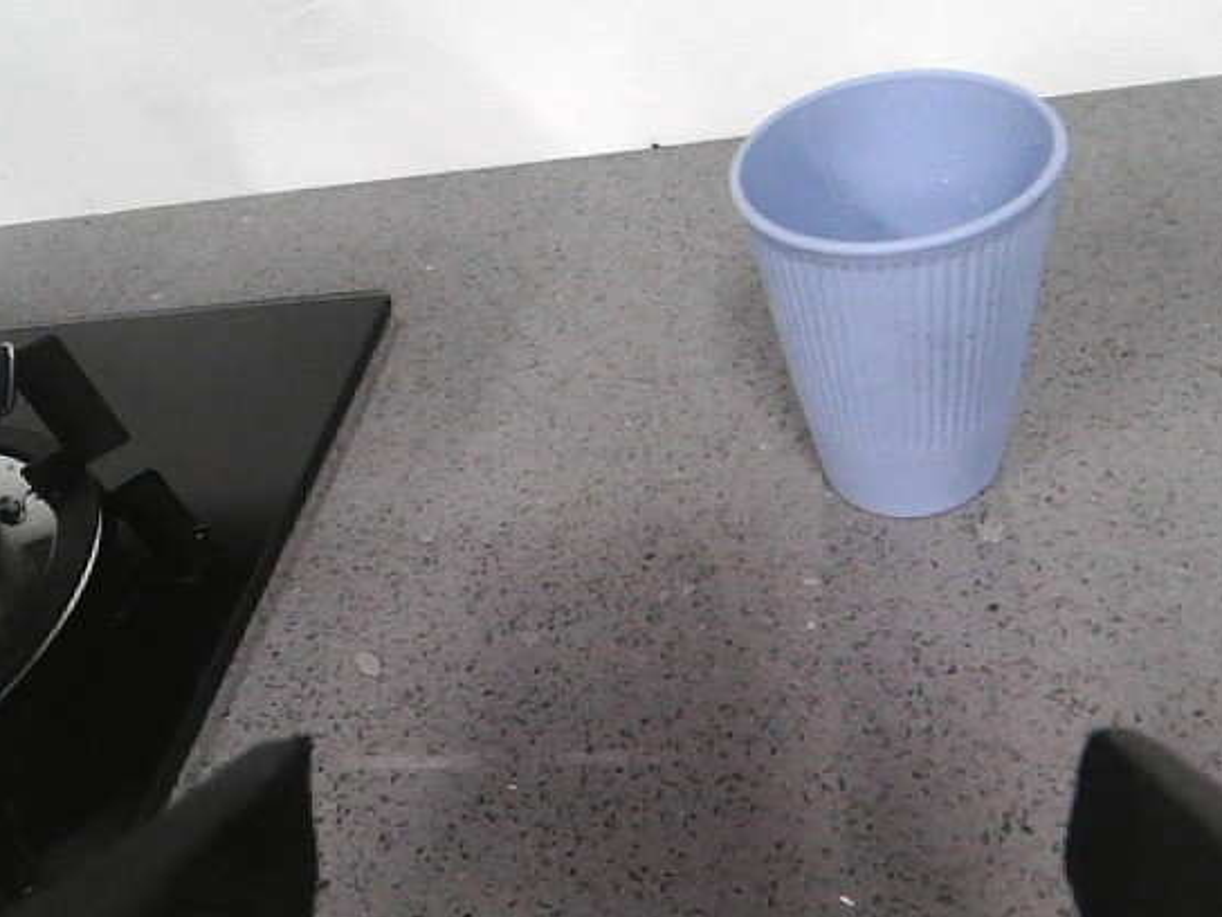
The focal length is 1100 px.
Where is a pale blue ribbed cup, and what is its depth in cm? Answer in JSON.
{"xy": [892, 196], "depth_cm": 30.3}
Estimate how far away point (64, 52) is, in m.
0.51
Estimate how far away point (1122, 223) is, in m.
0.41
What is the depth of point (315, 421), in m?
0.41
